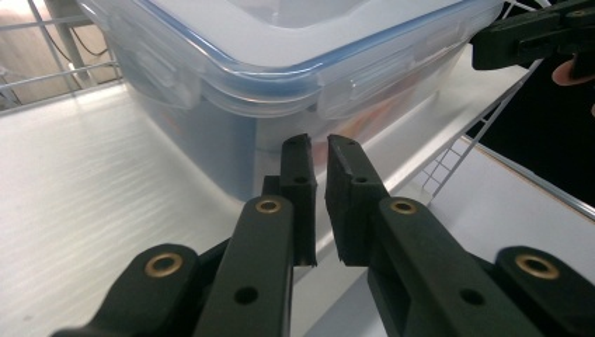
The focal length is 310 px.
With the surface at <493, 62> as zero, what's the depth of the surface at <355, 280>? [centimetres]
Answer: Just about 12.8 centimeters.
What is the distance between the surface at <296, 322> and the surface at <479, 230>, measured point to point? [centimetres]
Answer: Estimated: 27.4 centimeters.
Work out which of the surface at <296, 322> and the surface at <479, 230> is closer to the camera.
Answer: The surface at <296, 322> is the nearer one.
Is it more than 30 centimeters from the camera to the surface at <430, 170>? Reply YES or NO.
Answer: YES
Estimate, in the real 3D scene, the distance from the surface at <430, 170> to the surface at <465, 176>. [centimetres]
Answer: Looks like 5.8 centimeters.
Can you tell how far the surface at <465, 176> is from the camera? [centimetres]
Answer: Maybe 46.3 centimeters.
